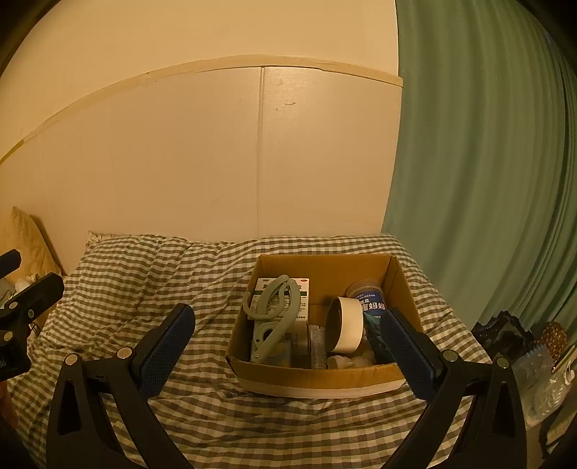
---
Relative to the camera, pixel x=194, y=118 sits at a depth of 396 mm.
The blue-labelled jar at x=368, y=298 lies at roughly 308 mm from the camera.
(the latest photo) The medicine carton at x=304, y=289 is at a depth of 289 mm.
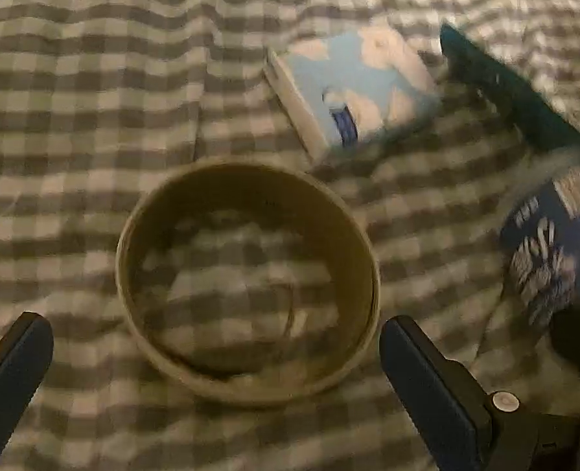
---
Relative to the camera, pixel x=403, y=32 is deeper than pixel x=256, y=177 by 55 mm.
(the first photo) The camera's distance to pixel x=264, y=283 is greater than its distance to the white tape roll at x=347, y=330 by 52 mm.
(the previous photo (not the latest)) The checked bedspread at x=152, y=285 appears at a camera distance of 400 mm.
